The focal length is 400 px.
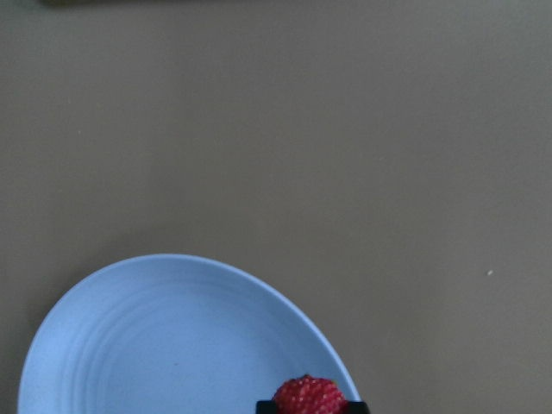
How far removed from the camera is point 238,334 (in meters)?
0.248

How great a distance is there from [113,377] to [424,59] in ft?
0.920

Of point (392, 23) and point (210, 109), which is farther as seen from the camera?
point (210, 109)

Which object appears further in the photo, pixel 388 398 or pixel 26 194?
pixel 26 194

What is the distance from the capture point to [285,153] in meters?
0.245

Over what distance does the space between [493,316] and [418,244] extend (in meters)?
0.055

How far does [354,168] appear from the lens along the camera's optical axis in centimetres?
23.5

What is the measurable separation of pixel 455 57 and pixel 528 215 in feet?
0.311

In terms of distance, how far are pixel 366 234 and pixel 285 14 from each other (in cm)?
14.2

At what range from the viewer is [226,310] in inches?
9.77

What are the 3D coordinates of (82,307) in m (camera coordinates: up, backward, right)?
(-0.065, -0.254, -0.124)

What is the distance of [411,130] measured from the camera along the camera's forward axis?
0.746ft

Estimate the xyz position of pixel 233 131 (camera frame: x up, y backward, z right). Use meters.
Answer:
(0.047, -0.252, -0.028)

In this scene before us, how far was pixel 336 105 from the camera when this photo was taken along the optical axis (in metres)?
0.237

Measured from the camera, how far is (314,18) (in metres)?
0.239

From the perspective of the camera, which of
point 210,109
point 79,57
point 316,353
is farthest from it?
point 79,57

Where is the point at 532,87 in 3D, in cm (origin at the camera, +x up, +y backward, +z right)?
(6.3, -21.2, 13.7)

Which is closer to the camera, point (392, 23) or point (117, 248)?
point (392, 23)

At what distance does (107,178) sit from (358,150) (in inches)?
6.67

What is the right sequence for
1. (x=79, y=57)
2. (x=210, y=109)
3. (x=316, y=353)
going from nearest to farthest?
(x=316, y=353) → (x=210, y=109) → (x=79, y=57)

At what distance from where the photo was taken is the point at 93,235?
27.7 centimetres

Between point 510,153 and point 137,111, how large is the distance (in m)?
0.228

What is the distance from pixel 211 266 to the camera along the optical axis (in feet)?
0.760
